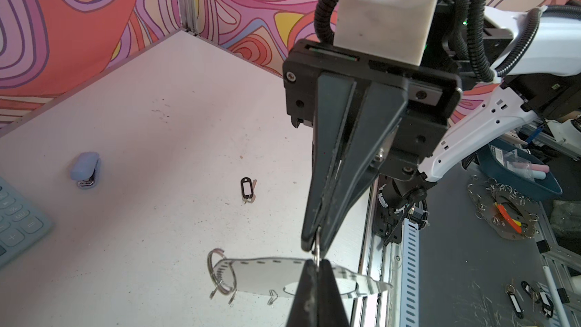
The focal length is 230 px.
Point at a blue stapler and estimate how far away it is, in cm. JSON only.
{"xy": [86, 170], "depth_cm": 40.0}
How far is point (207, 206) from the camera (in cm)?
45.6
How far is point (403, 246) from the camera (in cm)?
52.7
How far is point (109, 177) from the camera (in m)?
0.434
